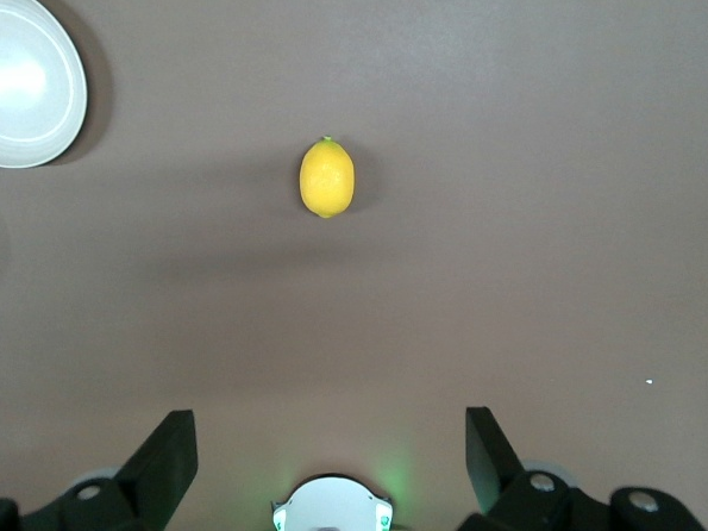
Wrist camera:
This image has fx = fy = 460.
<question>Is the lemon less than 90 cm away from the gripper tips or not?
(A) No
(B) Yes</question>
<answer>B</answer>
